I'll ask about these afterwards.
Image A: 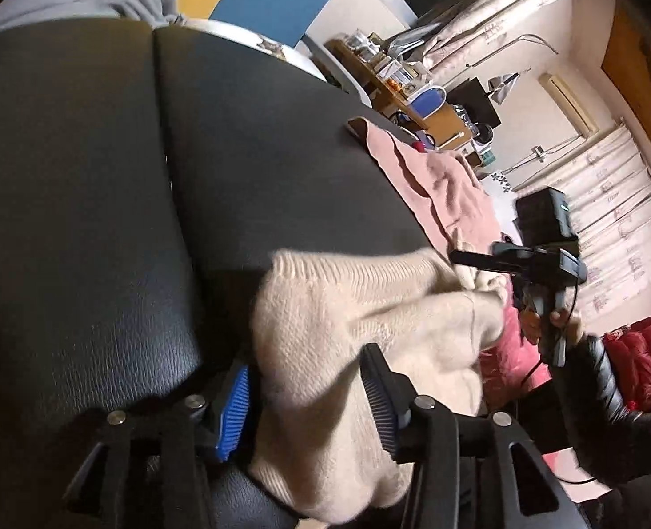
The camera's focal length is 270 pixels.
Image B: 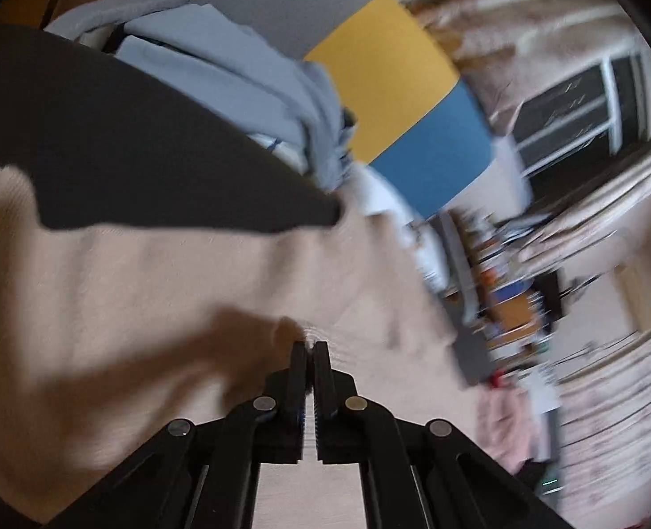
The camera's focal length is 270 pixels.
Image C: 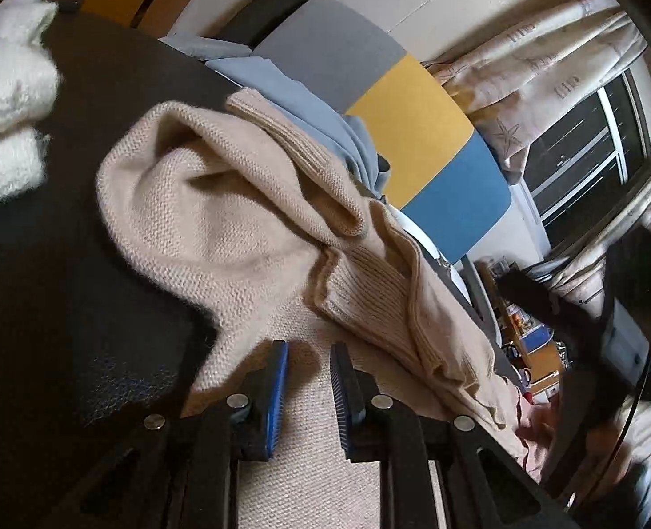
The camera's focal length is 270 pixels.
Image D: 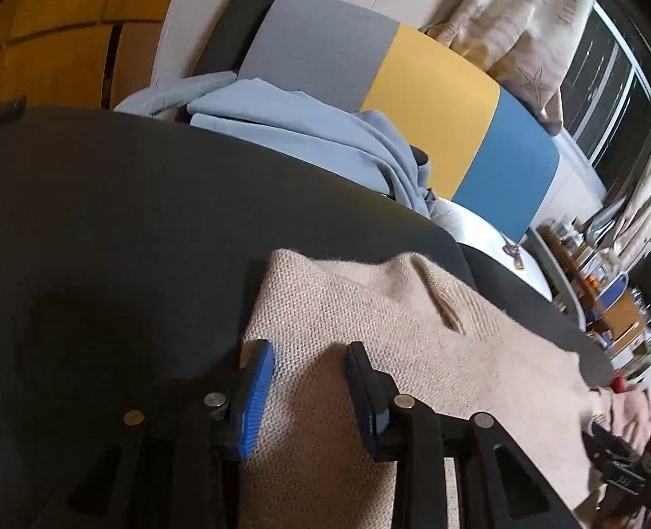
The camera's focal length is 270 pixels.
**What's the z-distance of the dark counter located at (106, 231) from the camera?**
About 5.2in.

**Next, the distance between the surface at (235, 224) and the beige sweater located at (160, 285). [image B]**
About 3.1in.

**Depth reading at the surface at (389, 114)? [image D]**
About 27.8in.

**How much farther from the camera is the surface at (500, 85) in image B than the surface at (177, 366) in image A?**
21.9in.

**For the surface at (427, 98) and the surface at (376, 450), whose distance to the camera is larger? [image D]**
The surface at (427, 98).

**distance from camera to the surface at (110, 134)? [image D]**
About 8.0in.

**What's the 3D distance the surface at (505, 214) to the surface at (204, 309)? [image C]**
About 62.7in.

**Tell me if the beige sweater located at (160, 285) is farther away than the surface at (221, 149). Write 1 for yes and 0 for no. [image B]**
0

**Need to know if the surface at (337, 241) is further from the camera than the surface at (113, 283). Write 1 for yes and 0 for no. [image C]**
1

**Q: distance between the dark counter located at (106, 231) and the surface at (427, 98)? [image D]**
About 33.6in.

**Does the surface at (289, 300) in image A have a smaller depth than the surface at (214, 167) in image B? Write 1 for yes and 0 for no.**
1

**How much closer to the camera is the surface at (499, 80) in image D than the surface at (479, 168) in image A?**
75.7in.

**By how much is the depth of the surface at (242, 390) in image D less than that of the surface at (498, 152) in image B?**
41.6in.

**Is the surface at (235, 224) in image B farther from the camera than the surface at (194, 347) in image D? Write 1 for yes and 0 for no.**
1

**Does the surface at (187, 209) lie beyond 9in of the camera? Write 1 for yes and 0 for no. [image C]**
0

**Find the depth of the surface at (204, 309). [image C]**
About 4.0in.

